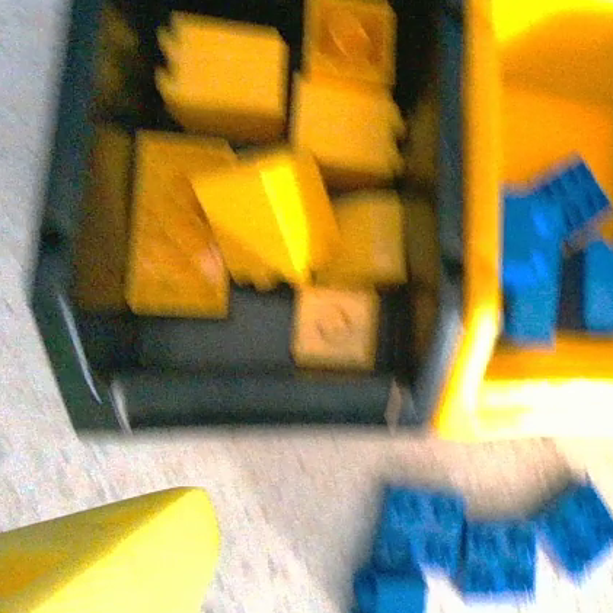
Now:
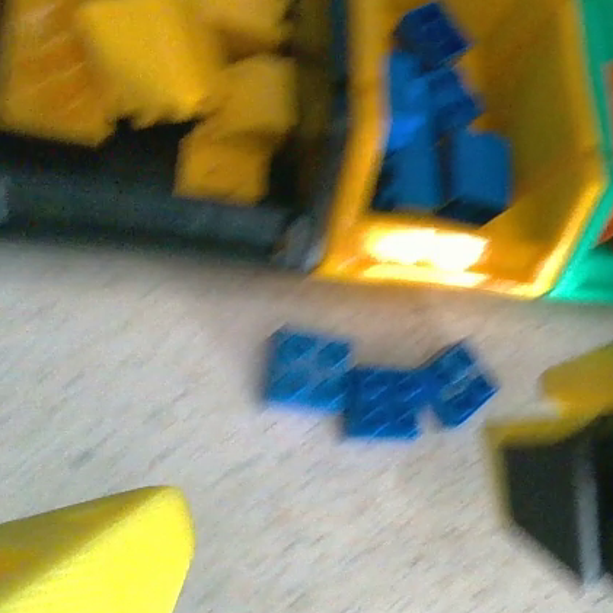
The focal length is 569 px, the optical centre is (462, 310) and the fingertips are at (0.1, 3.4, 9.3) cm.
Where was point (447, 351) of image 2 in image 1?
[568, 491]
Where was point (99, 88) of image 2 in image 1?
[221, 257]
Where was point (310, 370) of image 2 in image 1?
[416, 528]
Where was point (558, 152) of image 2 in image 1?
out of view
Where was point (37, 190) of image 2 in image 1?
[152, 391]
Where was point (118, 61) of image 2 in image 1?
[237, 235]
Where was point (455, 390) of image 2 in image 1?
[572, 540]
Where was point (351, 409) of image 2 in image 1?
[460, 571]
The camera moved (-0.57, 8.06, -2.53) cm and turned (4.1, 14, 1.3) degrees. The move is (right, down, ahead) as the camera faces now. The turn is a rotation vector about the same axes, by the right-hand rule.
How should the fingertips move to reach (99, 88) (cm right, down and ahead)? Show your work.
Match in image 1: (221, 257)
Lens distortion: small
Corrected for the turn = (221, 257) rotated by (-4.1, -14, -1.3) degrees = (35, 301)
Disparity in y = 301 − 88 = 213 px
Pixels from centre = 301 − 310 = -9 px
Depth = (focal length × move down − pixels from centre × move ahead) ÷ disparity = (569 × 8.06 − (-9) × (-2.53)) ÷ 213 = (4586.14 − 22.77) ÷ 213 = 4563.37 ÷ 213 = 21.4 cm
Right of the camera ≈ -13.8 cm
Down from the camera ≈ -8.5 cm
From the fingertips = (right, down, depth) − fingertips = (-13.8, -8.5, 21.4) − (0.1, 3.4, 9.3) = (-13.9, -11.9, 12.1) cm
If I closed now, would that point be between the fingertips? no
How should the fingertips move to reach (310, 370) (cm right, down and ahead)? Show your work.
Match in image 1: (416, 528)
Lens distortion: small
Corrected for the turn = (416, 528) rotated by (-4.1, -14, -1.3) degrees = (272, 592)
Disparity in y = 592 − 370 = 222 px
Pixels from centre = 592 − 310 = 282 px
Depth = (focal length × move down − pixels from centre × move ahead) ÷ disparity = (569 × 8.06 − 282 × (-2.53)) ÷ 222 = (4586.14 − (-713.46)) ÷ 222 = 5299.6 ÷ 222 = 23.9 cm
Right of the camera = (x − centre x) × depth ÷ focal length = (310 − 462) × 23.9 ÷ 569 = -6.4 cm
Down from the camera = (y − centre y) × depth ÷ focal length = (370 − 310) × 23.9 ÷ 569 = 2.5 cm
From the fingertips = (right, down, depth) − fingertips = (-6.4, 2.5, 23.9) − (0.1, 3.4, 9.3) = (-6.5, -0.9, 14.6) cm
If I closed now, would that point be between the fingertips? no
